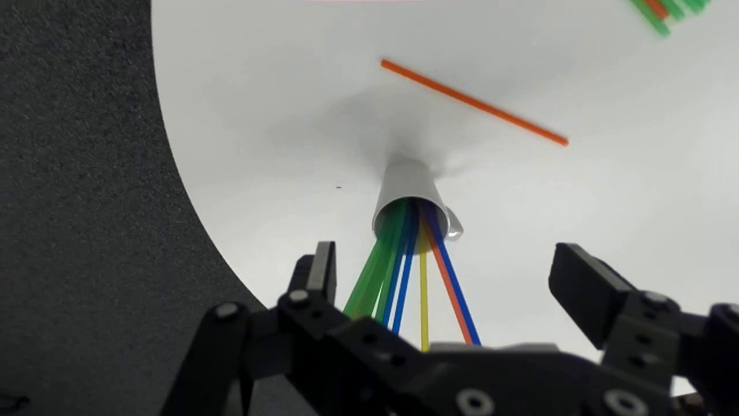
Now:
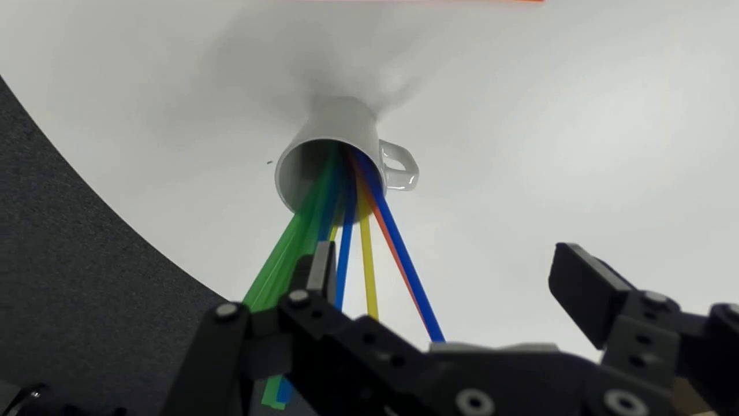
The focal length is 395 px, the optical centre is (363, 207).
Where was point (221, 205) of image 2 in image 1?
[281, 208]
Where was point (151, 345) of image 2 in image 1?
[50, 305]
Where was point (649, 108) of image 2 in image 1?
[601, 225]
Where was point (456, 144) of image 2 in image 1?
[477, 213]
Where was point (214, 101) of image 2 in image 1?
[319, 134]
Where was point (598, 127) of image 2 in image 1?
[568, 227]
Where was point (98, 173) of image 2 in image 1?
[189, 156]
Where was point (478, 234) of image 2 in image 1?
[465, 278]
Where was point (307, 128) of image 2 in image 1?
[403, 183]
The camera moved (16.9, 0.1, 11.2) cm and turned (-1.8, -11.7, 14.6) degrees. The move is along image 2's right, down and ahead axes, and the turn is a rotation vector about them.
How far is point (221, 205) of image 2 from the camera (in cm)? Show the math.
Same point in image 1: (281, 208)
Lens distortion: small
Without the rotation = (281, 208) rotated by (1.8, 11.7, -14.6) degrees = (363, 206)
Disparity in x = 363 - 221 = 142 px
Pixels from centre = 363 - 363 = 0 px
Depth = (focal length * move right - pixels from centre * move ahead) / disparity = (395 * 16.9 - 0 * 11.2) / 142 = (6675.5 - 0) / 142 = 6675.5 / 142 = 47.0 cm
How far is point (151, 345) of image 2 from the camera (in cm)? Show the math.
Same point in image 1: (50, 305)
Lens distortion: small
Without the rotation = (50, 305) rotated by (1.8, 11.7, -14.6) degrees = (193, 338)
Disparity in x = 193 - 151 = 42 px
Pixels from centre = 193 - 363 = -170 px
Depth = (focal length * move right - pixels from centre * move ahead) / disparity = (395 * 16.9 - (-170) * 11.2) / 42 = (6675.5 - (-1904)) / 42 = 8579.5 / 42 = 204.3 cm
